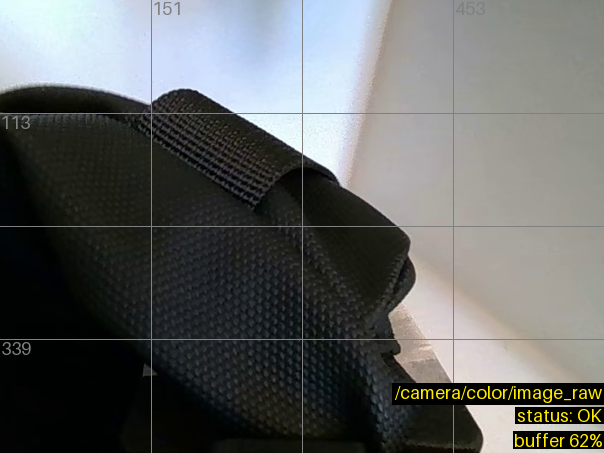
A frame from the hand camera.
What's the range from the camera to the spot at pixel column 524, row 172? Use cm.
Around 58.9 centimetres
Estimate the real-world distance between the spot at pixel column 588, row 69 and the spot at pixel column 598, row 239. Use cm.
Around 16.9 centimetres
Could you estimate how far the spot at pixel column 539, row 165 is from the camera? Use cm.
Around 57.1 centimetres
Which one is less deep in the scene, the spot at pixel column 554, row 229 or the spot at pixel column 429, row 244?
The spot at pixel column 554, row 229
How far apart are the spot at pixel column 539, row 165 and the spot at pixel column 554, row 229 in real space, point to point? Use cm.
Around 7.2 centimetres
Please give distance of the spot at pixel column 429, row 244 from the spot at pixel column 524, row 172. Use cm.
Around 18.6 centimetres
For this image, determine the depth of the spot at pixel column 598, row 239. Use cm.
Around 54.0 centimetres
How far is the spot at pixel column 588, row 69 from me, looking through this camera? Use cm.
Around 50.9 centimetres
